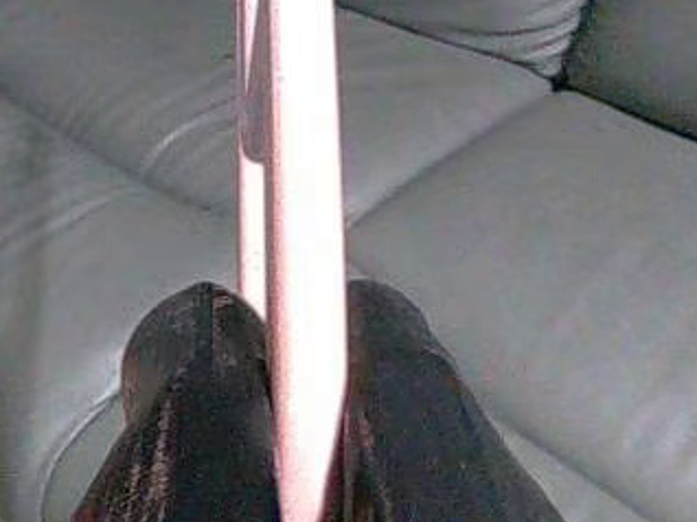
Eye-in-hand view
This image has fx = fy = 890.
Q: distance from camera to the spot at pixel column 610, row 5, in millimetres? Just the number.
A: 728
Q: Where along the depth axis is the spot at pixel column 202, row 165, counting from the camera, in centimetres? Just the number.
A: 62.5
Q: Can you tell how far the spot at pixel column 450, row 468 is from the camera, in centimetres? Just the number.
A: 6.5
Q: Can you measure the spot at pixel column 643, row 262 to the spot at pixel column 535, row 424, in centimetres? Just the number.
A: 14.5
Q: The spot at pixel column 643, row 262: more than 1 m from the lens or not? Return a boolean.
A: false
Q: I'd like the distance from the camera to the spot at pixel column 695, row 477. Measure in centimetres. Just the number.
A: 46.9
